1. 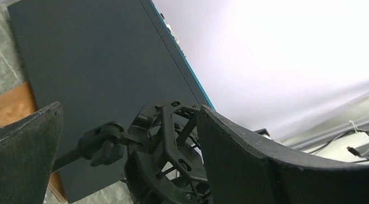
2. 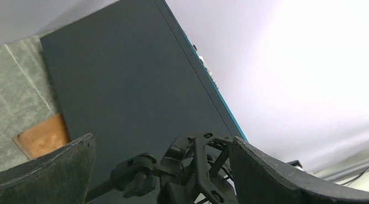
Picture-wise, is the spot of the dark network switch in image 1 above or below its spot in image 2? above
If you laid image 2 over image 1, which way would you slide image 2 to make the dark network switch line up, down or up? up
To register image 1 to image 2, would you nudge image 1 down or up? down
